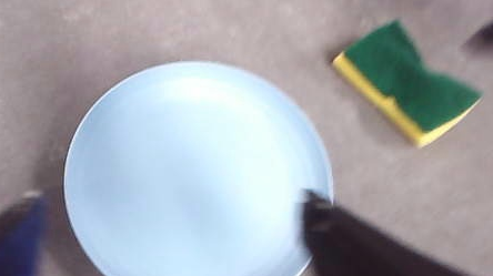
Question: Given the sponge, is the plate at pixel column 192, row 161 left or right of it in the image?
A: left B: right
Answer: A

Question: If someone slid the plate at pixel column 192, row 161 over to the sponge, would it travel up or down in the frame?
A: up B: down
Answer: A

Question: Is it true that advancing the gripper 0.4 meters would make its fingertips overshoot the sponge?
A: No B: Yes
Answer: B

